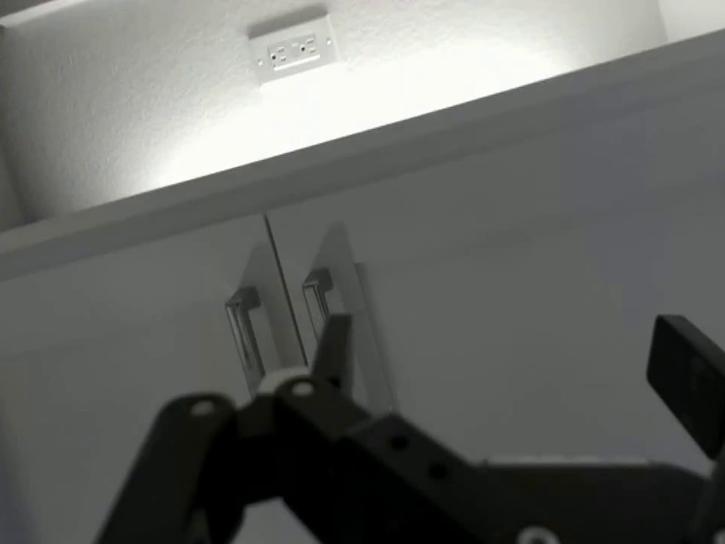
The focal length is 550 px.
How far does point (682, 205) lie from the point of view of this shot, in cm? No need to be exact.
38
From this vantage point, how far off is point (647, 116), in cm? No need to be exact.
38
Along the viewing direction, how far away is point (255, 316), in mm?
439
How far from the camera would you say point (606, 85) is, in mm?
388
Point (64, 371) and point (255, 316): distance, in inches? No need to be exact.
7
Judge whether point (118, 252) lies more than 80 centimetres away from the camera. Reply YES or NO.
NO
